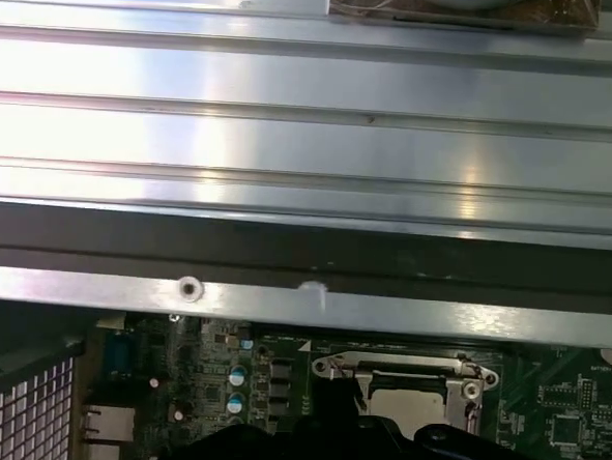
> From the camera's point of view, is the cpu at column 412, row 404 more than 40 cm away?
No
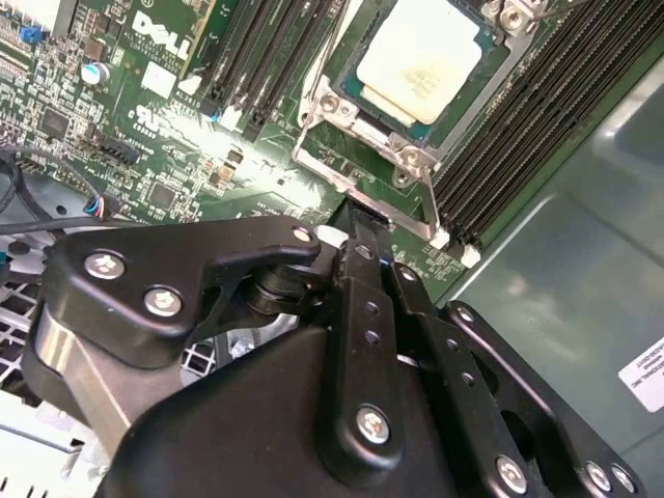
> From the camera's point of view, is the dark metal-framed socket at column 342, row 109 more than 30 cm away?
No
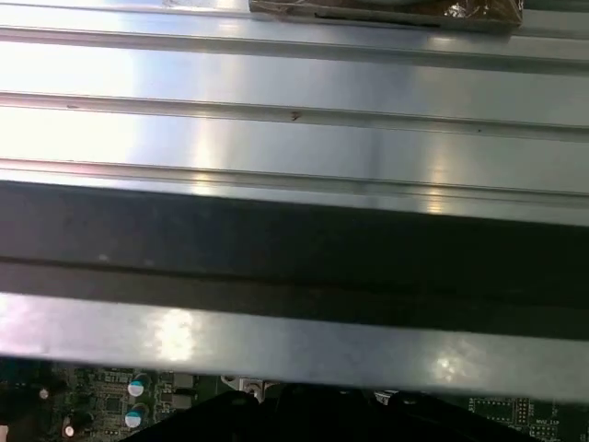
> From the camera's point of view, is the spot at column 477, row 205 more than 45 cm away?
No
